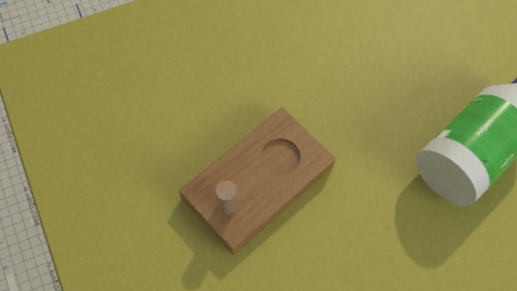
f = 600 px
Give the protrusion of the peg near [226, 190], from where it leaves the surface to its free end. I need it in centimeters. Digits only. 3.0
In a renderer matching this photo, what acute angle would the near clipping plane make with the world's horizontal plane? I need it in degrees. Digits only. 25
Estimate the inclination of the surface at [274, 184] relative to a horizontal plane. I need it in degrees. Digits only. 0
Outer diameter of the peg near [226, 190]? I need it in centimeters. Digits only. 1.4
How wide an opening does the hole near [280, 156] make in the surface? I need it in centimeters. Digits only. 3.0
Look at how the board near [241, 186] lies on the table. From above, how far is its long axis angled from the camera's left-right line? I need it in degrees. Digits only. 42
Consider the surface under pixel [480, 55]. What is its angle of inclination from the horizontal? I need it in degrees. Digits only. 0
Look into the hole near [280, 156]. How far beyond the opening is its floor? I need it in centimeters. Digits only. 0.4
